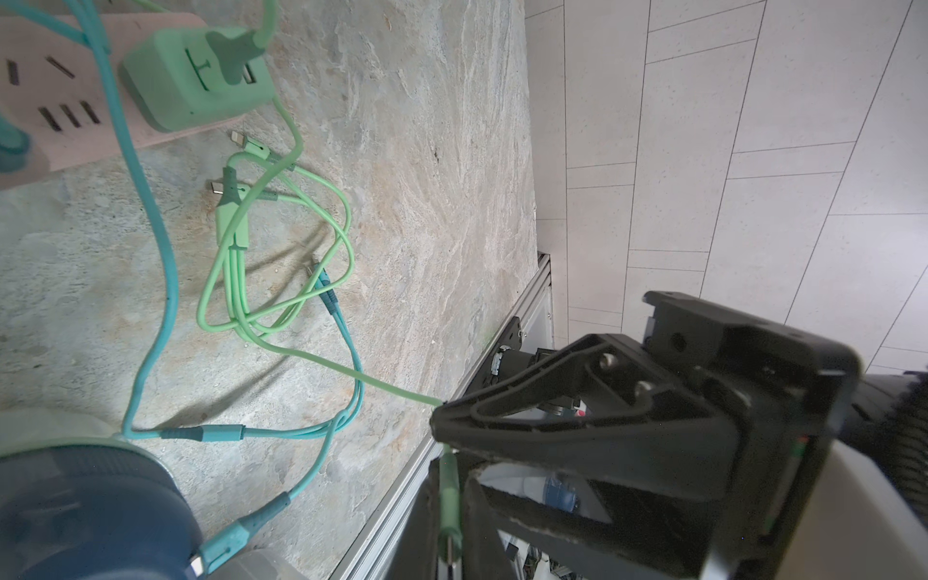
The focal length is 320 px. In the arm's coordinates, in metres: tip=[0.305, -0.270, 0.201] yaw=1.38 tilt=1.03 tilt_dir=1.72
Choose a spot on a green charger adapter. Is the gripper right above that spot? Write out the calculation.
Green charger adapter: at (195, 75)
Going straight down, the gripper lands at: (191, 366)
Error right in the picture ≈ -0.011 m
Error up in the picture ≈ 0.124 m
Picture right, in the arm's axes = (cos(yaw), sin(yaw)) = (cos(1.38), sin(1.38)) = (0.190, 0.982)
Picture up, in the arm's axes = (-sin(yaw), cos(yaw)) = (-0.982, 0.190)
Move = error right × picture right + error up × picture up = -0.011 × (0.190, 0.982) + 0.124 × (-0.982, 0.190) = (-0.124, 0.013) m
Target = tip + move = (0.305, -0.270) + (-0.124, 0.013) = (0.181, -0.257) m
Distance to move = √((-0.124)² + 0.013²) = 0.125 m
Lined up (within 0.02 m)? 0.125 ≥ 0.02, so no
